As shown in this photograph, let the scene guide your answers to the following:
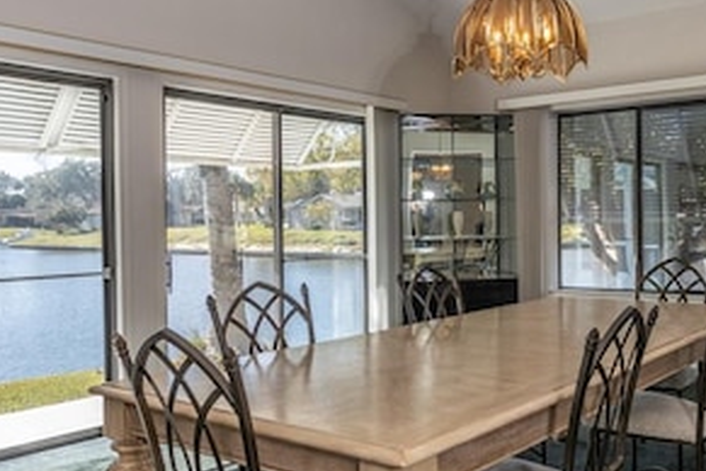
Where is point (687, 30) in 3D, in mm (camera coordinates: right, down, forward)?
(2357, -1451, 4980)

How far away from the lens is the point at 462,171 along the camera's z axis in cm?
601

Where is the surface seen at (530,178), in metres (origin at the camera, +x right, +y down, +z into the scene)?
(1.43, -0.46, 5.91)

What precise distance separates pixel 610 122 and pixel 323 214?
7.55 ft

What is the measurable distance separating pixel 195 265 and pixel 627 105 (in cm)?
326

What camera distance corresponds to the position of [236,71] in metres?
4.92

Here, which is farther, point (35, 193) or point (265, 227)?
point (265, 227)

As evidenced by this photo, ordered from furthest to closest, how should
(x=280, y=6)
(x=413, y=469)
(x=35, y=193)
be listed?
(x=280, y=6), (x=35, y=193), (x=413, y=469)

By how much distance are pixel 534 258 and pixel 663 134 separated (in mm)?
1400

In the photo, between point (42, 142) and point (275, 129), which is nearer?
point (42, 142)

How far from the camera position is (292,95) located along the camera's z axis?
17.7 feet

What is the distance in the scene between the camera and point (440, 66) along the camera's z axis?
6.34 metres

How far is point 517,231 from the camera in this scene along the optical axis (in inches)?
233

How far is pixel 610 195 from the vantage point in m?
5.61

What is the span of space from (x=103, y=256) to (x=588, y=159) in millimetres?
3499

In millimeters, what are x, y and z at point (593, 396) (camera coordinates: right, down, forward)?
(663, 444, 2004)

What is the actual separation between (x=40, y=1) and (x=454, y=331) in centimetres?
269

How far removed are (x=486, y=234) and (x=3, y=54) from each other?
349 centimetres

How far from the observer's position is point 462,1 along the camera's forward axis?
224 inches

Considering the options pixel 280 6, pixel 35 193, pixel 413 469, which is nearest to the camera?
pixel 413 469

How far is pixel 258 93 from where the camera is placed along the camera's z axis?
521cm

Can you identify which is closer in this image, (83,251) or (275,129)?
(83,251)

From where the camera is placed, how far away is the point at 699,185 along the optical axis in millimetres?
5091
